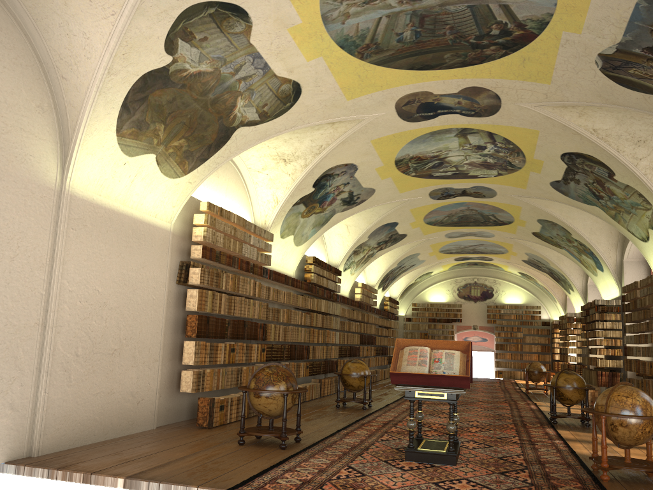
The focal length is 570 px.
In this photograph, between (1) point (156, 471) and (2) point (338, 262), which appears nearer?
(1) point (156, 471)

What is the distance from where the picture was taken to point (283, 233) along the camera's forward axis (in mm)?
17248

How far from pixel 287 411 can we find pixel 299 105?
6343mm

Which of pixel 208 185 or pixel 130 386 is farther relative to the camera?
pixel 208 185

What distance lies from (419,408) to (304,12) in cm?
716

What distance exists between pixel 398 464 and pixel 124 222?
6.38m

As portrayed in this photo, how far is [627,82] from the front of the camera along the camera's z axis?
10181 mm

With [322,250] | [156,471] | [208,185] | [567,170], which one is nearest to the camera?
[156,471]

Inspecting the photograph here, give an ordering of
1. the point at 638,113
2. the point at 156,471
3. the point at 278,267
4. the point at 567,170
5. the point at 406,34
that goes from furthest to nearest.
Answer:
the point at 278,267, the point at 567,170, the point at 638,113, the point at 406,34, the point at 156,471

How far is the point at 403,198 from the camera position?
20.7 meters

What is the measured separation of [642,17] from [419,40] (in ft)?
12.1

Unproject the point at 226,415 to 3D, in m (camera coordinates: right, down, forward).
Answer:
(-2.15, 3.43, 12.17)

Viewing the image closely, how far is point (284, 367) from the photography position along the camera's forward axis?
10521mm

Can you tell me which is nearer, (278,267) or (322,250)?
(278,267)

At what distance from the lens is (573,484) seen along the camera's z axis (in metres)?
7.94

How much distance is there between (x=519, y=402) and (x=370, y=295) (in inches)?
429

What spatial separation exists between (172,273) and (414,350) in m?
5.61

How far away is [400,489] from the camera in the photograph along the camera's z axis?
728 cm

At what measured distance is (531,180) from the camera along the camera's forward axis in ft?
58.5

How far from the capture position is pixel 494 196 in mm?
20741

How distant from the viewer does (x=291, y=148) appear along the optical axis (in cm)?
1468

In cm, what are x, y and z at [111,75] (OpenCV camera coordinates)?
(-328, -275, 861)

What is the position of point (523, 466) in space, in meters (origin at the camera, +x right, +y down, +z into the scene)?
(3.16, 3.36, 9.06)
